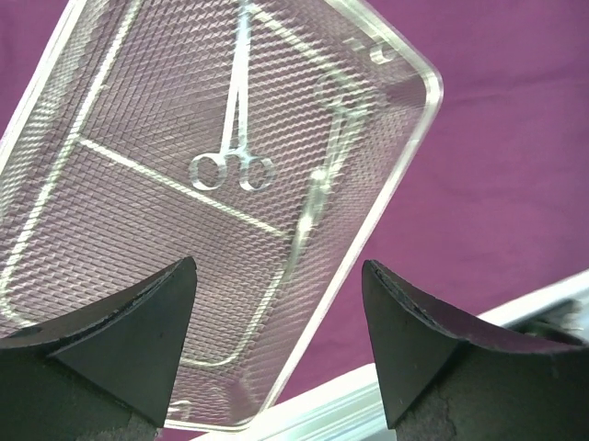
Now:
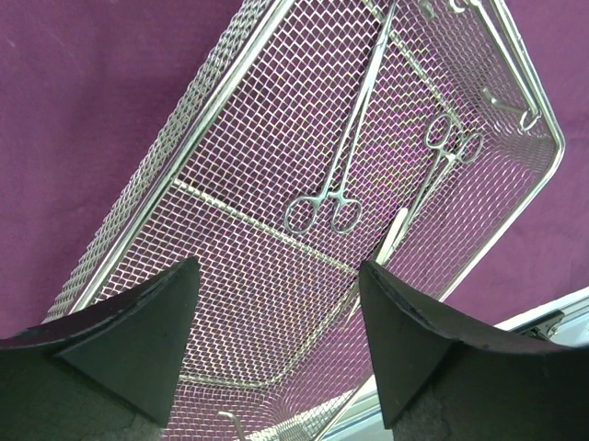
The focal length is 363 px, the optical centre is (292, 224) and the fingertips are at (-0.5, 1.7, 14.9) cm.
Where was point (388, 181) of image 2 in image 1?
[296, 140]
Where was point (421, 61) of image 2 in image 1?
[291, 29]
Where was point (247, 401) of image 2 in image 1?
[202, 384]
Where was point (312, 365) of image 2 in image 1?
[267, 342]
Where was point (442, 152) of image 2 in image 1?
[343, 111]
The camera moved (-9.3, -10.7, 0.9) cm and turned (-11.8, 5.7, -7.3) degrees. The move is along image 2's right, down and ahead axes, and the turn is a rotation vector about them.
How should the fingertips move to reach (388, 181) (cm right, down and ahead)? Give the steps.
Match in image 1: (296, 140)
Lens distortion: small
Without the rotation = (296, 140) rotated by (11.8, -5.7, 7.3) degrees = (275, 55)
Shift in y = 55 - 181 = -126 px
Pixels from centre = 55 - 224 = -169 px
Depth = (focal length * move down - pixels from centre * move ahead) / shift = (363 * (-10.7) - (-169) * 0.9) / (-126) = (-3884.1 - (-152.1)) / (-126) = -3732 / (-126) = 29.6 cm
Right of the camera = (x - centre x) * depth / focal length = (388 - 292) * 29.6 / 363 = 7.8 cm
Down from the camera = (y - centre y) * depth / focal length = (181 - 224) * 29.6 / 363 = -3.5 cm
Offset = (right, down, depth) - fingertips = (7.8, -3.5, 29.6) - (-0.5, 1.7, 14.9) = (8.3, -5.2, 14.7) cm
Between the fingers? no
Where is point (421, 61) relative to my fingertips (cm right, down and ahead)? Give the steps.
Match in image 1: (291, 29)
Lens distortion: small
Without the rotation = (291, 29) rotated by (11.8, -5.7, 7.3) degrees = (286, -82)
Shift in y = -82 - 61 = -143 px
Pixels from centre = -82 - 224 = -306 px
Depth = (focal length * move down - pixels from centre * move ahead) / shift = (363 * (-10.7) - (-306) * 0.9) / (-143) = (-3884.1 - (-275.4)) / (-143) = -3608.7 / (-143) = 25.2 cm
Right of the camera ≈ 9.0 cm
Down from the camera ≈ -11.5 cm
Offset = (right, down, depth) - fingertips = (9.0, -11.5, 25.2) - (-0.5, 1.7, 14.9) = (9.5, -13.2, 10.3) cm
Between the fingers? no
